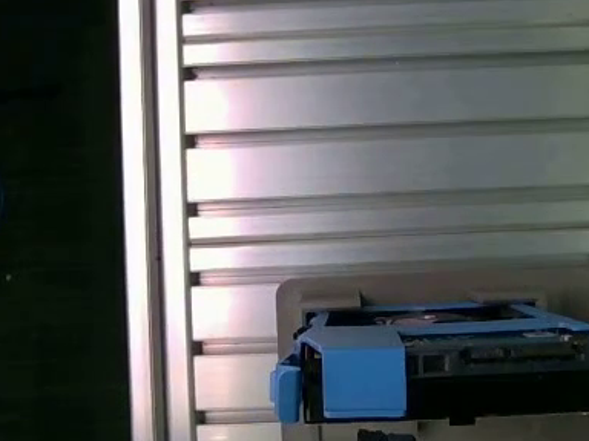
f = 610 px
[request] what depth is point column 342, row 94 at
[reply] Approx. 0.351 meters
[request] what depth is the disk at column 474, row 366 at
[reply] Approx. 0.189 meters
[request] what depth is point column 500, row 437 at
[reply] Approx. 0.321 meters
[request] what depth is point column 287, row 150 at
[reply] Approx. 0.353 meters
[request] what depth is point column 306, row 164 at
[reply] Approx. 0.352 meters
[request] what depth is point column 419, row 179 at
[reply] Approx. 0.345 meters
